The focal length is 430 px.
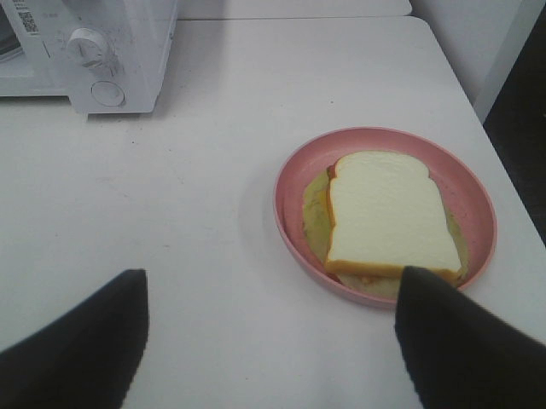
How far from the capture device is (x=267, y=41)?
64.5cm

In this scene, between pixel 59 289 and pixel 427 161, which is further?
pixel 427 161

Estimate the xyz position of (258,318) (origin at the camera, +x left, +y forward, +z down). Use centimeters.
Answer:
(1.2, 36.1, 11.0)

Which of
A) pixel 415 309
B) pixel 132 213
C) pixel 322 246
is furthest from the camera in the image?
pixel 132 213

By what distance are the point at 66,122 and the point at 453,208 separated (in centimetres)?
45.5

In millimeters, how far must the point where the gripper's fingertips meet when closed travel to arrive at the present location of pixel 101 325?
48

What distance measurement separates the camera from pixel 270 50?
628mm

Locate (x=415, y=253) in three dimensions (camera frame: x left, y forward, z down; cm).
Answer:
(-11.6, 35.0, 5.3)

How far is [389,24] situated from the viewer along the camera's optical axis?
0.677 meters

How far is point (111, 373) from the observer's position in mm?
94

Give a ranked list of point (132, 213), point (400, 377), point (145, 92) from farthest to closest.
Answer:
point (145, 92), point (132, 213), point (400, 377)

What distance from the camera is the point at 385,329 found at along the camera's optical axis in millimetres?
354

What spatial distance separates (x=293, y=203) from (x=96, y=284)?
19.7cm

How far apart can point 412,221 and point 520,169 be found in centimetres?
126.6

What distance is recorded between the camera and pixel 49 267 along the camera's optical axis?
39.6 centimetres

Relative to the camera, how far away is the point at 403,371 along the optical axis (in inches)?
13.08

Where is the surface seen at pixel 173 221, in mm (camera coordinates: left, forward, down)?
(99, 427, 34)

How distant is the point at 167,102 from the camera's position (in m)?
0.551

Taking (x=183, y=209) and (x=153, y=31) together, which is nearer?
(x=183, y=209)

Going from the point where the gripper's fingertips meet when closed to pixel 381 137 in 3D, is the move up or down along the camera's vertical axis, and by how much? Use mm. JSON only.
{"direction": "up", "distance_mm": 87}

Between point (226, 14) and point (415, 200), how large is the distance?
473mm

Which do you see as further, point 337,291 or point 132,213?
point 132,213

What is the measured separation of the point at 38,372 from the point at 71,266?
362 mm

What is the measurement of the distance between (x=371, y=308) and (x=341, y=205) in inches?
3.60

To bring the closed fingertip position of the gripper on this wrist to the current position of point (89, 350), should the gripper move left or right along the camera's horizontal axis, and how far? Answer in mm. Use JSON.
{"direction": "left", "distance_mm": 36}

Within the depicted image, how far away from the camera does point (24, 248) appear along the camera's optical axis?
0.409 metres

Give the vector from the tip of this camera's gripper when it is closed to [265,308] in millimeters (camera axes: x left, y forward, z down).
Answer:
(6, 246, 72)
